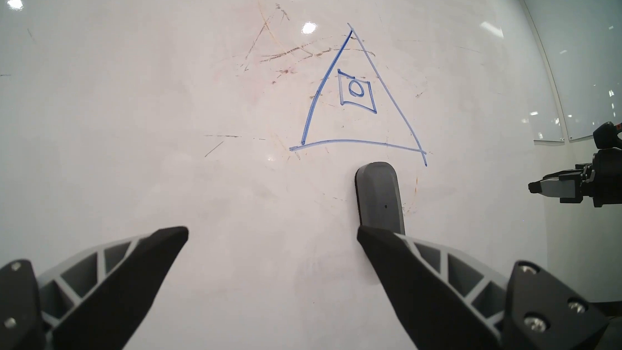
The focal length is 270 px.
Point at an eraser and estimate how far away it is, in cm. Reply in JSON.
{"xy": [380, 193], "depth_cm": 33.2}
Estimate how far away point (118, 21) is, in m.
0.278
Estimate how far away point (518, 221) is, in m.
0.487
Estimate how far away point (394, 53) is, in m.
0.428
